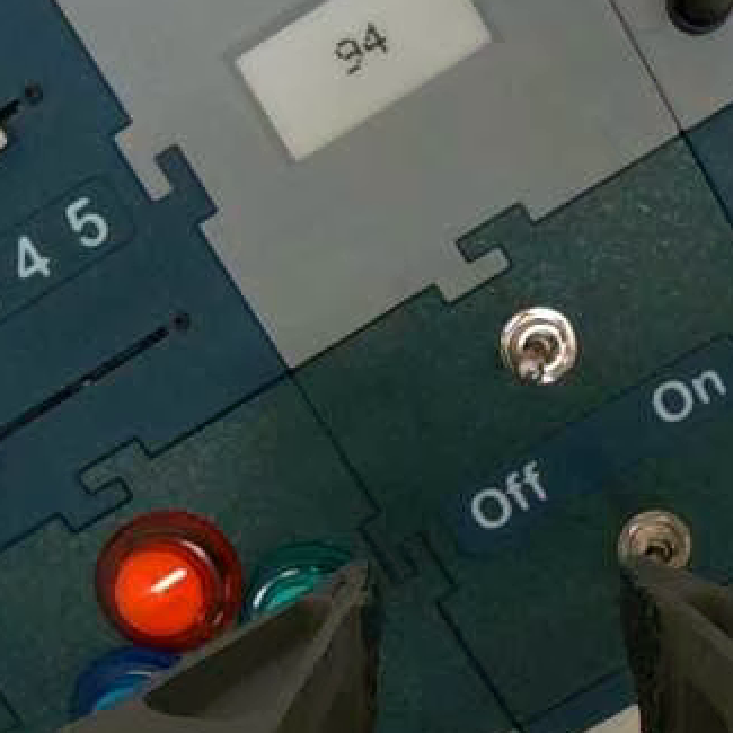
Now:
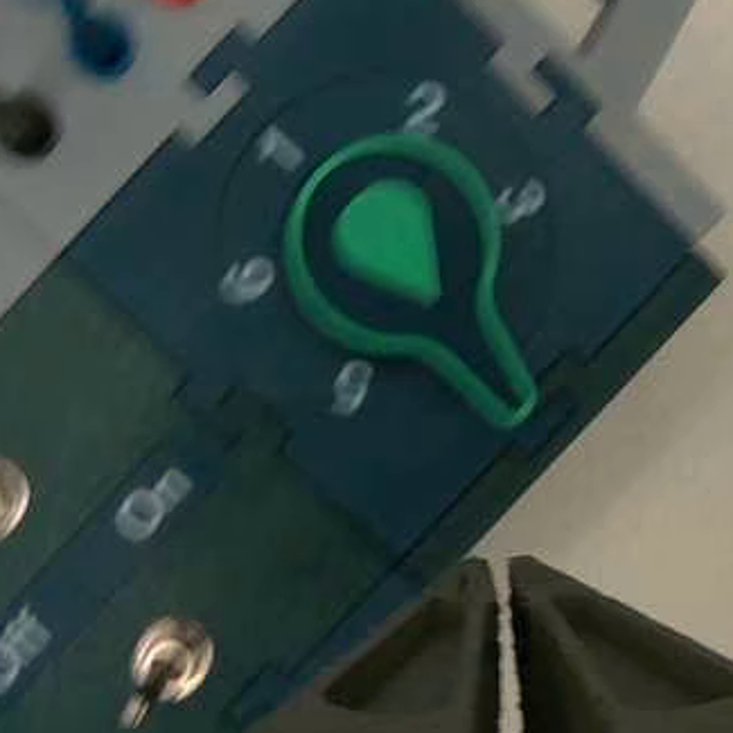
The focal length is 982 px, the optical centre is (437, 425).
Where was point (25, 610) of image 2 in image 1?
[532, 465]
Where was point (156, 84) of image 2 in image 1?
out of view
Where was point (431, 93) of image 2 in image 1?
out of view
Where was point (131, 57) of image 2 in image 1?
out of view
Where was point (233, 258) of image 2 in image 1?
out of view
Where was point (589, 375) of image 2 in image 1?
out of view
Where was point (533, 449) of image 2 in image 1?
out of view
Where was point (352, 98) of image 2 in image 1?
out of view
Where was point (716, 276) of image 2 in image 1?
out of view
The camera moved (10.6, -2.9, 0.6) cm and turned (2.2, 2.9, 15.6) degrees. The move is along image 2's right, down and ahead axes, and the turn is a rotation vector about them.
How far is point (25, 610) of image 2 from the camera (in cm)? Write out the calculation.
Match in image 1: (532, 465)
Lens distortion: small
Corrected for the turn = (532, 465) rotated by (-2.2, -2.9, -15.6) degrees = (495, 482)
Disparity in x = 495 - 25 = 470 px
Pixels from centre = 495 - 437 = 58 px
Depth = (focal length * move right - pixels from centre * move ahead) / disparity = (982 * 10.6 - 58 * 0.6) / 470 = (10409.2 - 34.8) / 470 = 10374.4 / 470 = 22.1 cm
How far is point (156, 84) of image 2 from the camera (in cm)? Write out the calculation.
Match in image 1: out of view, so can't triangulate
Estimated depth ≈ 20.8 cm
